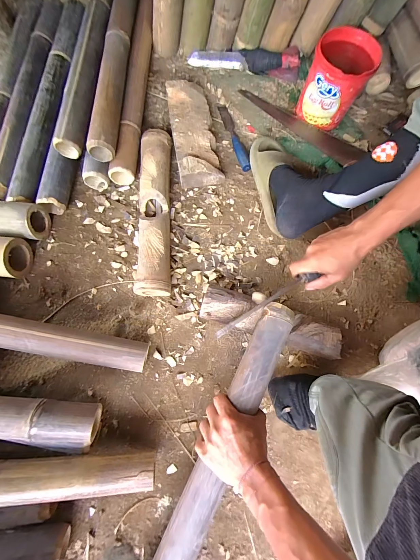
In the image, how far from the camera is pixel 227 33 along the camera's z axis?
0.70m

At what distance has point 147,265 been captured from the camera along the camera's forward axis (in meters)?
0.52

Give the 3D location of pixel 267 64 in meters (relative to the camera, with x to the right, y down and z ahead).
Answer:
(0.160, -0.599, 0.706)

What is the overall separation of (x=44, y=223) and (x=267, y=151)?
0.53 m

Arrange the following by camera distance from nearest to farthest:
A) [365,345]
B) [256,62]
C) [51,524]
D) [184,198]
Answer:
[51,524] < [365,345] < [184,198] < [256,62]

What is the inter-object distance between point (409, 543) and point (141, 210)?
60.3cm

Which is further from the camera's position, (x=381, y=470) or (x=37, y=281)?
(x=37, y=281)

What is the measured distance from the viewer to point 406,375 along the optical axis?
1.426ft

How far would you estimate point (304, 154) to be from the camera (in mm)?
648

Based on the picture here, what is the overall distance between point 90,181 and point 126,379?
45.7cm

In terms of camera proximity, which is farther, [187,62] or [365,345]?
[187,62]

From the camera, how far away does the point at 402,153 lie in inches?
16.59

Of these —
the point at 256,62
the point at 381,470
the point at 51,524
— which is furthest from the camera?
the point at 256,62

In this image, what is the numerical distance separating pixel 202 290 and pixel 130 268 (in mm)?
171

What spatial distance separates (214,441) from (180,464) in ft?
0.47

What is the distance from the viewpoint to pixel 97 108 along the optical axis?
54.5 cm

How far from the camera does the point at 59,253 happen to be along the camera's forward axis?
0.57 m

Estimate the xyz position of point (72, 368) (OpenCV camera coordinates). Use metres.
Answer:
(-0.273, 0.177, 0.504)

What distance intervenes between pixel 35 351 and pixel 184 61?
0.85m

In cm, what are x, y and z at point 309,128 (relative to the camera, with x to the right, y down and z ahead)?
(26.6, -40.8, 68.2)

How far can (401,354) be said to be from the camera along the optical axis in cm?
44.3

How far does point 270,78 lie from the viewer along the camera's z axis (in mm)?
718

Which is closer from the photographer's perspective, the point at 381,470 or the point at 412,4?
the point at 381,470
